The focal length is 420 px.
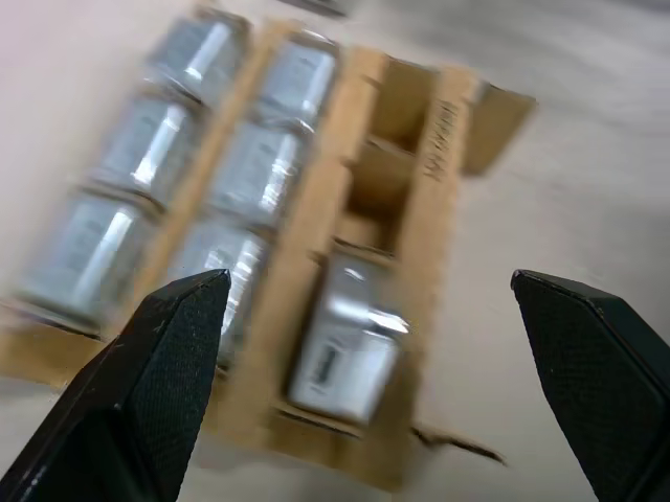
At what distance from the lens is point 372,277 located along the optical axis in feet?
0.422

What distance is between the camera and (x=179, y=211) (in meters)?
0.144

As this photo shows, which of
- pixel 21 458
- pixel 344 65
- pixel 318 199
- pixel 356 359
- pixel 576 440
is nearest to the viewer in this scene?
pixel 21 458

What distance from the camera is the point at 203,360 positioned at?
8.4 cm

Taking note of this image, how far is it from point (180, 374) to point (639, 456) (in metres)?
0.073

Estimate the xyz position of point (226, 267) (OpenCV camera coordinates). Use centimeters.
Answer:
(-3.2, 0.4, 12.4)

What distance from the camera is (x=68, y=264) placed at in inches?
4.86

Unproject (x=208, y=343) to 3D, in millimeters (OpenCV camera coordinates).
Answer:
(-27, 19, 87)

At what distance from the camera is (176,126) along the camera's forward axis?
14.5 centimetres

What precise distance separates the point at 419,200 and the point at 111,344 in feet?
0.391

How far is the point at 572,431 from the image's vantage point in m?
0.077

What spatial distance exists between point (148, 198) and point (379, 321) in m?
0.086

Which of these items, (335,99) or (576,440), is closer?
(576,440)

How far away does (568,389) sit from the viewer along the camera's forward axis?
0.256 ft

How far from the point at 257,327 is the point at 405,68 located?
0.453ft

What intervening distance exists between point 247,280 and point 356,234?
6.7cm

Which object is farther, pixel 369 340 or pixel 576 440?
pixel 369 340

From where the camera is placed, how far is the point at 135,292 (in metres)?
0.128

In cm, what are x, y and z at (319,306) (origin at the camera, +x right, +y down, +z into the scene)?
(-0.5, 1.5, 12.1)

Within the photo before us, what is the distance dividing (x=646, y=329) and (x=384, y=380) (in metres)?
0.068

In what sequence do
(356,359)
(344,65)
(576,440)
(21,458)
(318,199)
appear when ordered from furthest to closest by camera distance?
(344,65), (318,199), (356,359), (576,440), (21,458)

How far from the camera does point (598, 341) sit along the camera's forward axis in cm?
6.9

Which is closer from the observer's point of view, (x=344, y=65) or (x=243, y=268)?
(x=243, y=268)
